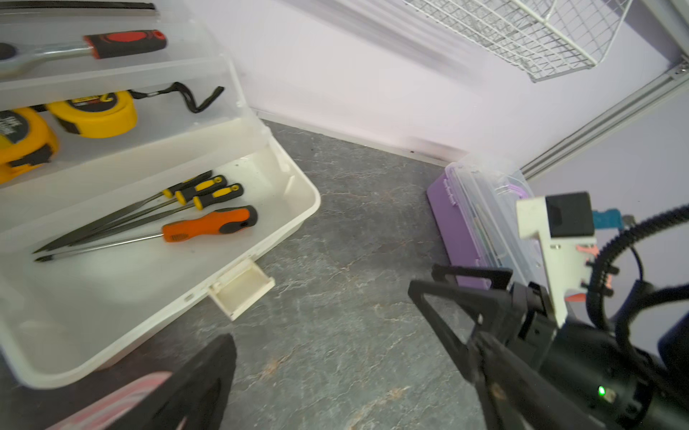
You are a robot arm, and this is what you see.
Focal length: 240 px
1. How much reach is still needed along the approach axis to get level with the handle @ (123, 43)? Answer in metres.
The handle @ (123, 43) is 0.215 m ahead.
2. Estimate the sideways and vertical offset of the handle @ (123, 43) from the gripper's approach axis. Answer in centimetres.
Move 21.7 cm to the left and 11.9 cm up.
